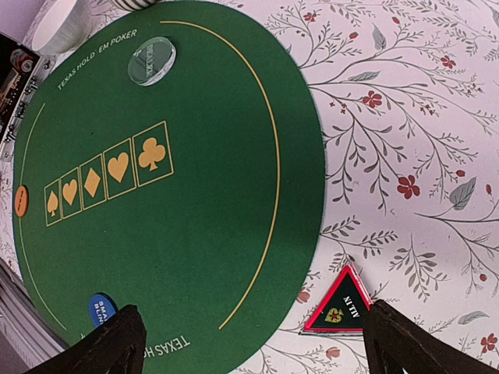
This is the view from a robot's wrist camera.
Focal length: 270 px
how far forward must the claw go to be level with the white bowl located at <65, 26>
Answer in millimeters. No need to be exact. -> 270 millimeters
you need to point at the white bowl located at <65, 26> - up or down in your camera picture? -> up
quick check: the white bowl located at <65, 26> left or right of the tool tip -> left
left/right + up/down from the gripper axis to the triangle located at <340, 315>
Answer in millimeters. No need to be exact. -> right: 66 millimeters and down: 75 millimeters
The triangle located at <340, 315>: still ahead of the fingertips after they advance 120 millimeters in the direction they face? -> nope
